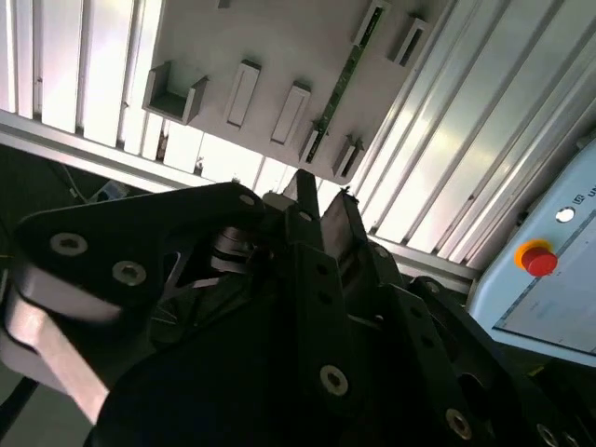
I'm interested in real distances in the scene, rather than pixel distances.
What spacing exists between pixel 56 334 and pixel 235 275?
5.1 centimetres

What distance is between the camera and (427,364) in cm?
7.6

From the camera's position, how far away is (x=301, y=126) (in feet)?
1.12

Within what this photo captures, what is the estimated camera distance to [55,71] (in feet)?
1.08

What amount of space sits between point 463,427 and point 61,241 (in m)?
0.08

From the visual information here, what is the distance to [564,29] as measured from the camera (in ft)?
1.00

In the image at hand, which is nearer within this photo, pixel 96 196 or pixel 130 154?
pixel 130 154

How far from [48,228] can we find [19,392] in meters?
1.31

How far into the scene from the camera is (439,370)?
0.251 ft

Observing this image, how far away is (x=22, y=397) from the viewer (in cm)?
103.9

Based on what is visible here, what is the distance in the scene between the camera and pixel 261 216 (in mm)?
108

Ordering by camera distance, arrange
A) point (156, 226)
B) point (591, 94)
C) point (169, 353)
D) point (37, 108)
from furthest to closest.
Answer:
point (37, 108), point (591, 94), point (156, 226), point (169, 353)

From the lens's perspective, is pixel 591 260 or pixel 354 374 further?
pixel 591 260

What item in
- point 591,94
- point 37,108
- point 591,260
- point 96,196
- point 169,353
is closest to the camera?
point 169,353

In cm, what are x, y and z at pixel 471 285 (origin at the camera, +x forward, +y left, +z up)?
(42.3, -20.2, -7.4)

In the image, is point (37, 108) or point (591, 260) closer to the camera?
point (37, 108)

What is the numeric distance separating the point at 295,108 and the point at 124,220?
26.8 centimetres

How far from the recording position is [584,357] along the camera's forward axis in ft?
1.51

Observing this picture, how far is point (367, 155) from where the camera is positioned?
368 mm

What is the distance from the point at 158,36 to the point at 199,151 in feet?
0.35

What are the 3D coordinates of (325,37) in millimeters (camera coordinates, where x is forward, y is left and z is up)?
(304, -24, 152)

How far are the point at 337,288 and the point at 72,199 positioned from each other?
151.1 cm

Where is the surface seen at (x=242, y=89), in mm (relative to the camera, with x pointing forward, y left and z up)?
(319, 47, 114)
